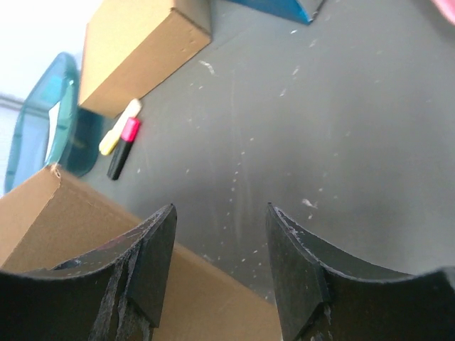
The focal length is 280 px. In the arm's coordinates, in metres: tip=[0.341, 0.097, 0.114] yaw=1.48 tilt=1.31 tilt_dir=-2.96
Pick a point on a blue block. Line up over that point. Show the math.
Blue block: pixel (303, 15)
Where the gripper would land: (309, 228)
Gap right in the picture ≈ 0.025 m, ignoring height (the point only appears left of the landing spot because of the viewpoint)
Gap up in the picture ≈ 0.181 m
Picture right, in the arm's axes = (cos(yaw), sin(yaw)) = (cos(1.48), sin(1.48)) = (0.091, 0.996)
Picture up, in the arm's axes = (-sin(yaw), cos(yaw)) = (-0.996, 0.091)
Move = gap right × picture right + gap up × picture up = 0.025 × (0.091, 0.996) + 0.181 × (-0.996, 0.091) = (-0.178, 0.041) m
Goal = tip + move = (0.341, 0.097) + (-0.178, 0.041) = (0.163, 0.138) m
Length of the move = √((-0.178)² + 0.041²) = 0.183 m
Lined up before the move (within 0.02 m)? 0.183 ≥ 0.02, so no
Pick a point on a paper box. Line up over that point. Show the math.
Paper box: pixel (139, 40)
Where the gripper would land: (309, 228)
Gap right in the picture ≈ -0.167 m
Gap up in the picture ≈ 0.239 m
Picture right, in the arm's axes = (cos(yaw), sin(yaw)) = (cos(1.48), sin(1.48)) = (0.091, 0.996)
Picture up, in the arm's axes = (-sin(yaw), cos(yaw)) = (-0.996, 0.091)
Move = gap right × picture right + gap up × picture up = -0.167 × (0.091, 0.996) + 0.239 × (-0.996, 0.091) = (-0.253, -0.145) m
Goal = tip + move = (0.341, 0.097) + (-0.253, -0.145) = (0.088, -0.048) m
Length of the move = √((-0.253)² + (-0.145)²) = 0.292 m
Lined up before the move (within 0.02 m)? 0.292 ≥ 0.02, so no
